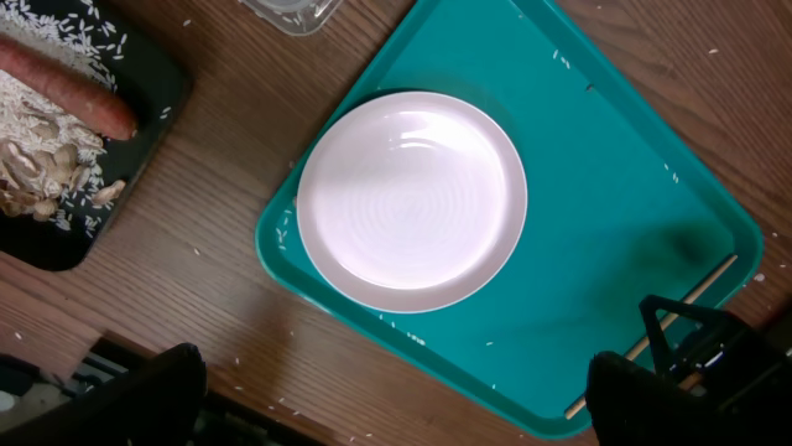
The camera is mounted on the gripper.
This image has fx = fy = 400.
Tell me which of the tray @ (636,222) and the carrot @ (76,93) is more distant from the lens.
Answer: the tray
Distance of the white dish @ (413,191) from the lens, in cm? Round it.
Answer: 34 cm
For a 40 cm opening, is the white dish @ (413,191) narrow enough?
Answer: yes
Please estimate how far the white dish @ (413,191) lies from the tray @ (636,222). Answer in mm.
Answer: 216 mm
